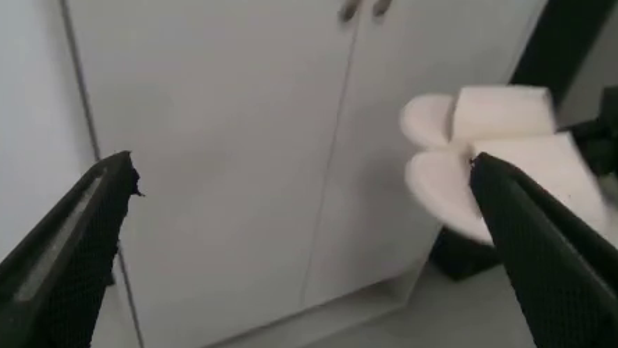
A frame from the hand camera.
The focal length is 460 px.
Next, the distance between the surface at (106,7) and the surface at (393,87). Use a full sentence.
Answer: From the surface at (106,7) to the surface at (393,87) it is 26.2 cm.
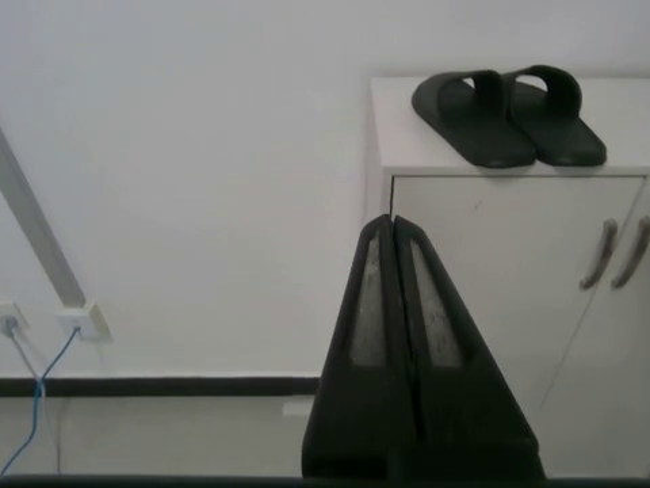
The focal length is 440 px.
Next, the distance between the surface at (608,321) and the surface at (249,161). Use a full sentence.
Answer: From the surface at (608,321) to the surface at (249,161) it is 48.0 cm.
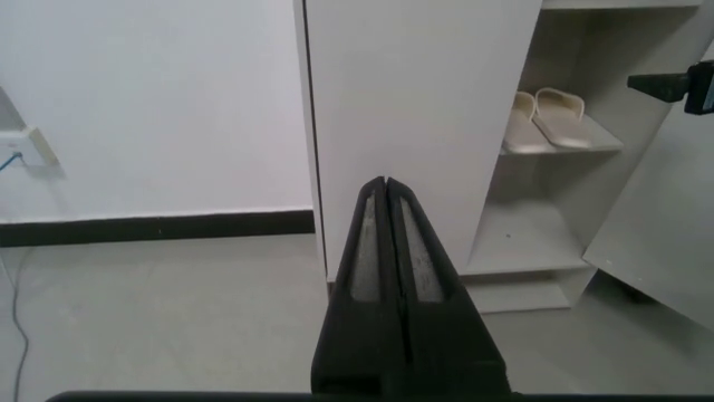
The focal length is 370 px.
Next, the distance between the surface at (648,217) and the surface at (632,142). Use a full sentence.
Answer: From the surface at (648,217) to the surface at (632,142) it is 9.8 cm.
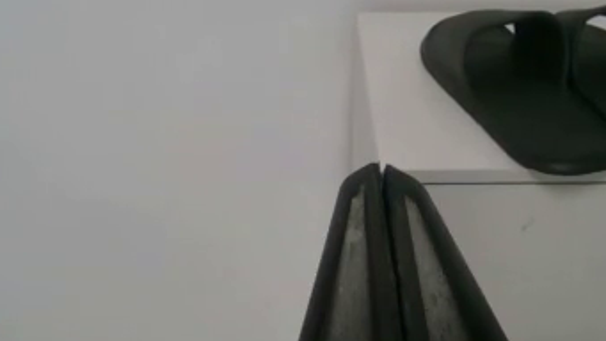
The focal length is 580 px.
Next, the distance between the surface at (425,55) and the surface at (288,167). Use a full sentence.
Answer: From the surface at (425,55) to the surface at (288,167) it is 22.7 cm.
